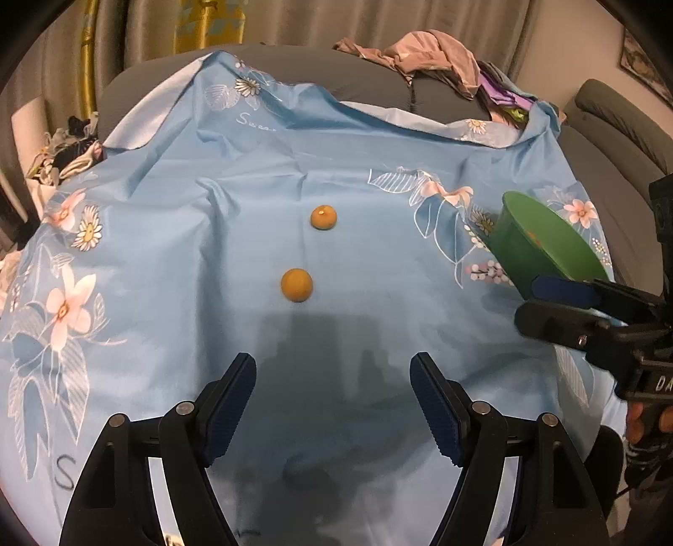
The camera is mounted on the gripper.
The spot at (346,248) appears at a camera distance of 25.6 centimeters.
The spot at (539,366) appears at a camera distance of 15.6 centimeters.
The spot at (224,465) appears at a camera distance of 11.7 centimeters.
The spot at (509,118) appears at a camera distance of 53.1 centimeters.
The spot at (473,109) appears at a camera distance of 52.9 centimeters.
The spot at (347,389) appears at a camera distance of 16.8 centimeters.
